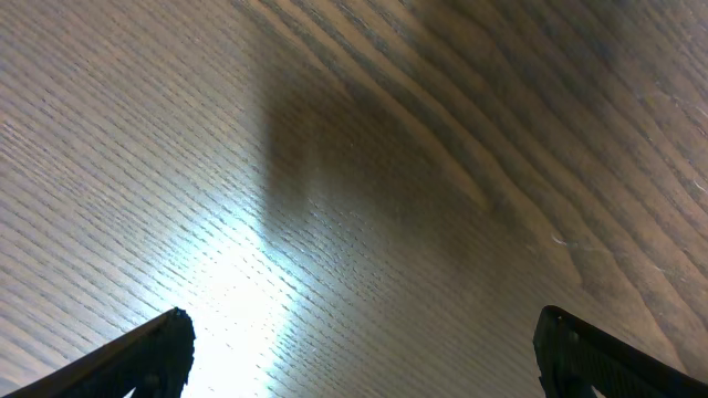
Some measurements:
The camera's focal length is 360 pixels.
Tell me the distance from the viewpoint to the point at 583,97.
The distance between the lens and the point at 583,97 is 15.6 cm.
camera distance: the point at 553,374 less than the point at 485,121? Return a boolean.
true
At what distance from the camera does the point at 685,163 appear?
Along the camera's viewing axis, the point at 685,163 is 16.4 cm out.
Depth of the point at 202,157 from the viewer?
Measured from the camera, the point at 202,157 is 15.0 cm away.
Camera distance of the point at 315,309?
The camera sees the point at 315,309 at a depth of 16.5 cm.
In three-dimensional space, how far apart are the point at 485,121 and the point at 395,90?
The distance separating the point at 485,121 and the point at 395,90 is roughly 4.1 cm.
